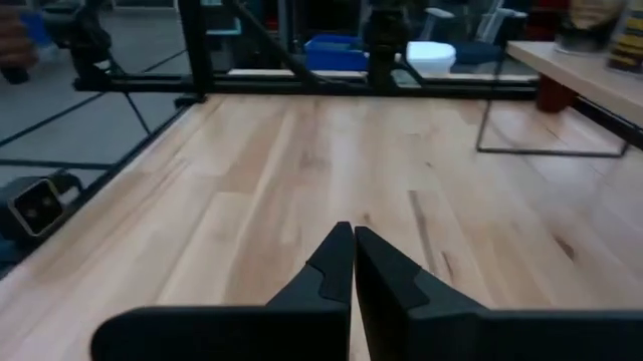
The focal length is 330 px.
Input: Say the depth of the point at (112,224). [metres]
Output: 0.333 metres
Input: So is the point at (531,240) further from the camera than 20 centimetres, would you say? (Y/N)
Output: Y
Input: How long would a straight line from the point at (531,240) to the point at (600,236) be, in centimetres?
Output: 7.2 centimetres
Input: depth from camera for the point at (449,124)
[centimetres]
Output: 54.3 centimetres
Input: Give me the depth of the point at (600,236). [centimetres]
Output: 32.0 centimetres
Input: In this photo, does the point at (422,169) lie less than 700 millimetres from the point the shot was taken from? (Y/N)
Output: Y
